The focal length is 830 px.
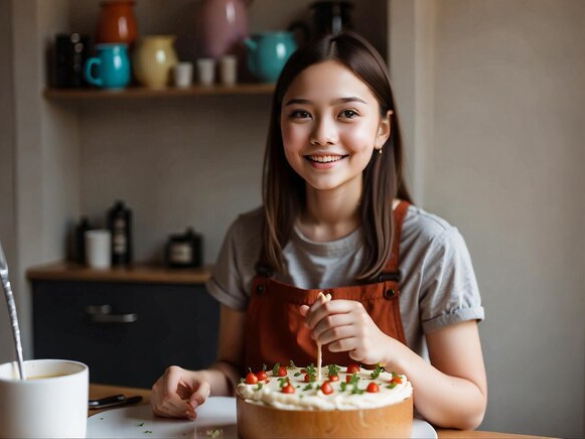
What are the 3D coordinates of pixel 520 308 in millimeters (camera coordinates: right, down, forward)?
(737, 289, 2684)

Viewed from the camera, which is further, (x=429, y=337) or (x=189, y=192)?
(x=189, y=192)

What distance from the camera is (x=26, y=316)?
3.05 meters

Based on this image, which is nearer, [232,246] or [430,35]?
[232,246]

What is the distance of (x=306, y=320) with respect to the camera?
4.19ft

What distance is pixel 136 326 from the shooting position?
2969 mm

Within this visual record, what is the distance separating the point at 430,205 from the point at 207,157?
0.92 meters

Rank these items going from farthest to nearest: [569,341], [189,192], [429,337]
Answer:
1. [189,192]
2. [569,341]
3. [429,337]

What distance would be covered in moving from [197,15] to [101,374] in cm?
135

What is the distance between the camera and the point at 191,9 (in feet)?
10.3

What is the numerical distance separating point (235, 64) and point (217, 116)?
300 millimetres

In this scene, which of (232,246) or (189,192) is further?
(189,192)

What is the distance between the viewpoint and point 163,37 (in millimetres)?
2971

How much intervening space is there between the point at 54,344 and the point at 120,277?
385 mm

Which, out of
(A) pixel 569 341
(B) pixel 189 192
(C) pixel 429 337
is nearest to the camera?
(C) pixel 429 337

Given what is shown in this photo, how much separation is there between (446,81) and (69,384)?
193cm

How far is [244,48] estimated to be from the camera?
298 centimetres

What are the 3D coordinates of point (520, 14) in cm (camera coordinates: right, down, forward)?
(72, -65, 262)

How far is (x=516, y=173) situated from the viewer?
2.67 metres

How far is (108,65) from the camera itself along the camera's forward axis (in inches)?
118

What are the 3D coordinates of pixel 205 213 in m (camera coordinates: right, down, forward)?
(-0.34, -0.02, 3.20)

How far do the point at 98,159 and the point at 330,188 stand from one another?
1899 mm

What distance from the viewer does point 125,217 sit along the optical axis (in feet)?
10.3
